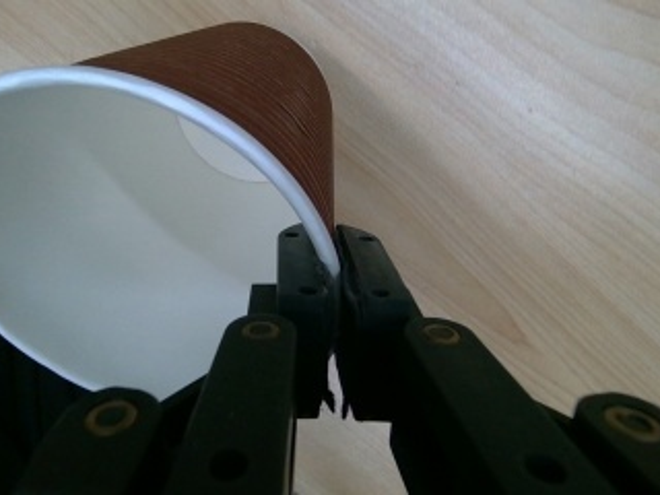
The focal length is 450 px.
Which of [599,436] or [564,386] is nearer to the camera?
[599,436]

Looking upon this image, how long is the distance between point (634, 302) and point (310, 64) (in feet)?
0.593

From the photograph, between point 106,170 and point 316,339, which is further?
point 106,170

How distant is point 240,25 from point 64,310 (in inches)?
4.90

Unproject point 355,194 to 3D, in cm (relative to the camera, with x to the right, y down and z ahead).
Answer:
(1.1, -2.3, 20.2)

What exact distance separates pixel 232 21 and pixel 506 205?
14.3 cm

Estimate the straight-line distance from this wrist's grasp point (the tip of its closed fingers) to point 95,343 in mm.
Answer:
85

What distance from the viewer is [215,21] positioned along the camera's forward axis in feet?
0.606

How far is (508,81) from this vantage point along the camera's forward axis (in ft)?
0.645

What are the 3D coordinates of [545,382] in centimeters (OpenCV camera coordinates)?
(10.2, 6.4, 22.3)

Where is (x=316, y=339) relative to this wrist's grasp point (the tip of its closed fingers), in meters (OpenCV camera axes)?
(-0.001, 0.010, -0.033)

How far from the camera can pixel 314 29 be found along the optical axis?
7.41 inches

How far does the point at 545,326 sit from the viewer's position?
218 millimetres

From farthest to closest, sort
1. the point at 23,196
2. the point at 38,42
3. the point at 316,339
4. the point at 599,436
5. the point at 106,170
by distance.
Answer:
1. the point at 38,42
2. the point at 106,170
3. the point at 23,196
4. the point at 316,339
5. the point at 599,436

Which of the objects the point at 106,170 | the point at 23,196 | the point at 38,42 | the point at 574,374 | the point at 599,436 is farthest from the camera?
the point at 574,374

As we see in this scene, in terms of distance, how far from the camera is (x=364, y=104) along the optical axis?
195mm

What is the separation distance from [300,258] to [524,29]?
163 mm

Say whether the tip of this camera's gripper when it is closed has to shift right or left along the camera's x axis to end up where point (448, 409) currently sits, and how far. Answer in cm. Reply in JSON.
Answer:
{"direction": "right", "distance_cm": 1.7}

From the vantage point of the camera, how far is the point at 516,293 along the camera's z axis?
21.4 cm

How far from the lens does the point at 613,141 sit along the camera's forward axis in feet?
0.669

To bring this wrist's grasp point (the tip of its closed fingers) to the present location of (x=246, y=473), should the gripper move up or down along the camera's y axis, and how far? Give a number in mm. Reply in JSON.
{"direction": "down", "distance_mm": 17}

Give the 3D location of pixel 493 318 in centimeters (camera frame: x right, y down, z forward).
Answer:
(7.5, 3.3, 21.6)

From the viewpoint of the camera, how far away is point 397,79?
194 millimetres

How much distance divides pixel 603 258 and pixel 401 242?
0.091 meters

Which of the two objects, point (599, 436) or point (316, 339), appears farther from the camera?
point (316, 339)

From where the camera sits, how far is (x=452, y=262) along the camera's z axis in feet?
0.688

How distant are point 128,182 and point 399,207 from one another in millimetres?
114
